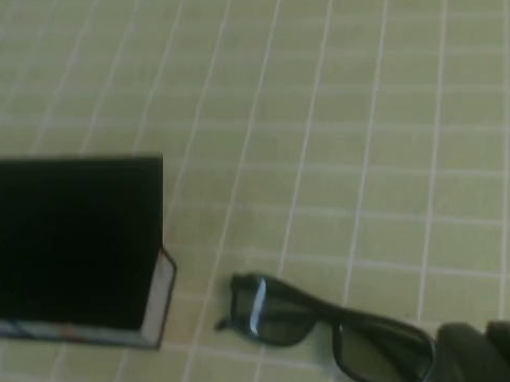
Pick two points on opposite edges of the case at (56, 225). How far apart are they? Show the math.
True span ≈ 13.1 cm
Edges: (48, 340), (61, 158)
Apparent span = sqrt((61 - 48)^2 + (340 - 158)^2) = 182 px
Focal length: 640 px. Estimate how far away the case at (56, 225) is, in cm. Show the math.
Distance from the camera = focal length * true span / apparent span = 640 * 13.1 / 182 = 46.1 cm
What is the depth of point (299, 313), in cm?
44.0
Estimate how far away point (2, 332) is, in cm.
47.9
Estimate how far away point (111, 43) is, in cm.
64.8
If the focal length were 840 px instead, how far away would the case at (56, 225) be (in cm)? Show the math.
Distance from the camera = focal length * true span / apparent span = 840 * 13.1 / 182 = 60.5 cm
